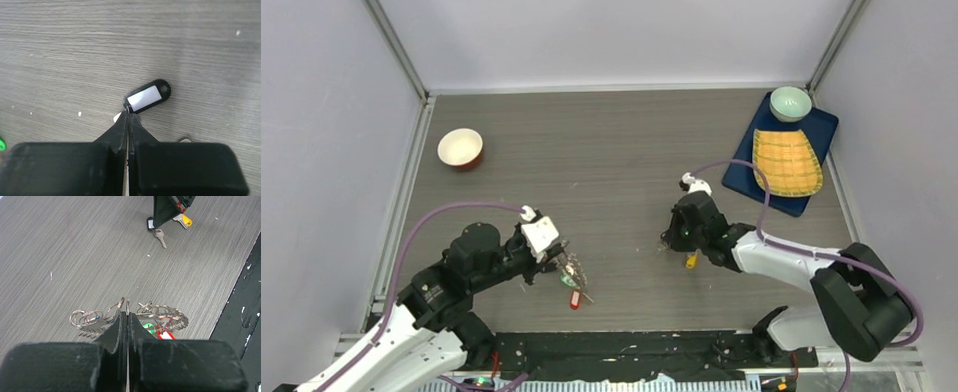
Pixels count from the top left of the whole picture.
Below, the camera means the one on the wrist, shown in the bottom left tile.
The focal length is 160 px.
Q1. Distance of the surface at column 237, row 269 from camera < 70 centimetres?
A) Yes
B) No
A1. A

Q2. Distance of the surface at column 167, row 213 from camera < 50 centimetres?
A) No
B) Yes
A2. B

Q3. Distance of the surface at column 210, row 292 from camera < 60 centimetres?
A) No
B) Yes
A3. B

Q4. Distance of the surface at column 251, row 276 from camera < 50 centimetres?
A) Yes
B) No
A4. A

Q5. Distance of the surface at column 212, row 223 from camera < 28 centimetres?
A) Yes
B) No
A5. B

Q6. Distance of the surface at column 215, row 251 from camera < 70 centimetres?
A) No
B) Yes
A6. B

